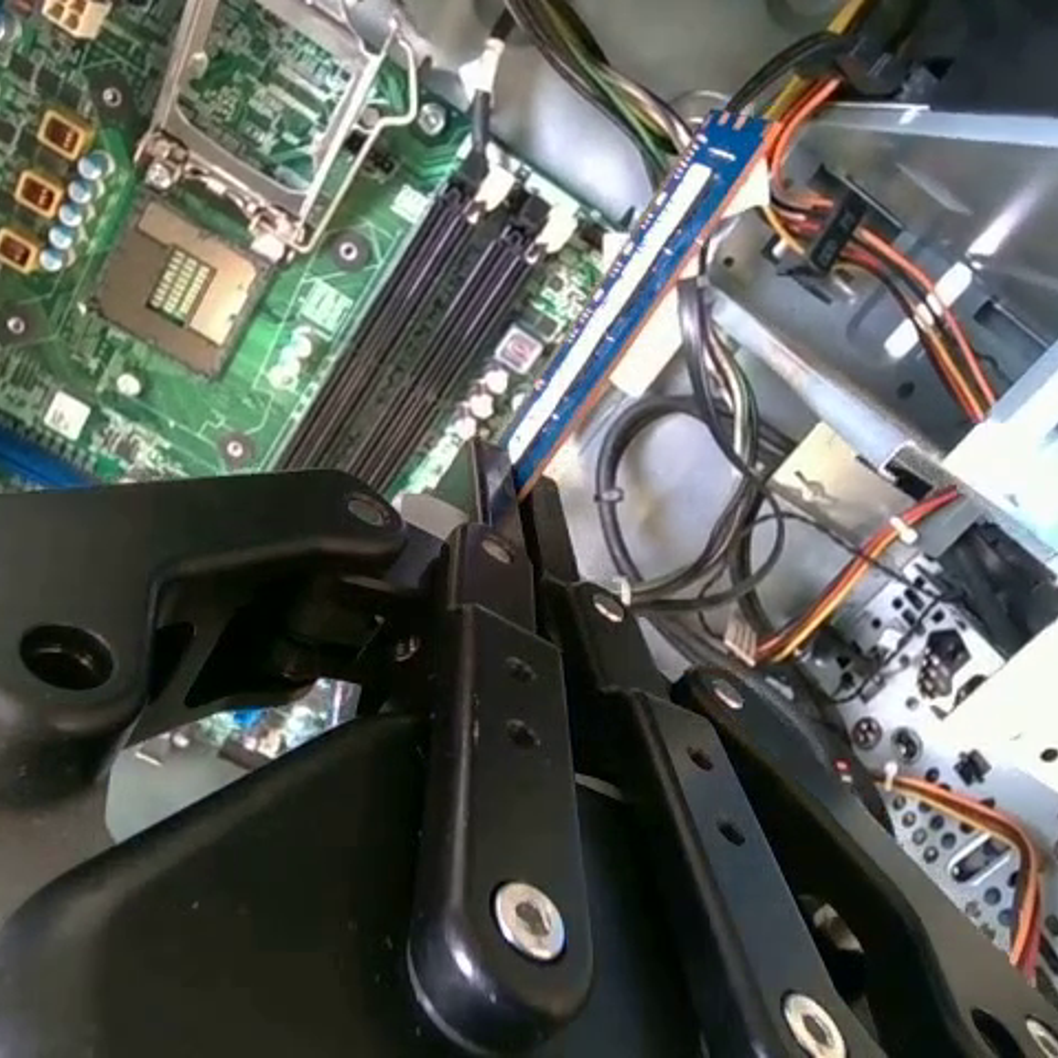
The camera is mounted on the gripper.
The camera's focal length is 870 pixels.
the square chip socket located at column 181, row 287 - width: 4 centimeters
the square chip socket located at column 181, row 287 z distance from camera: 26 centimeters
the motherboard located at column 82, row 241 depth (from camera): 26 centimeters
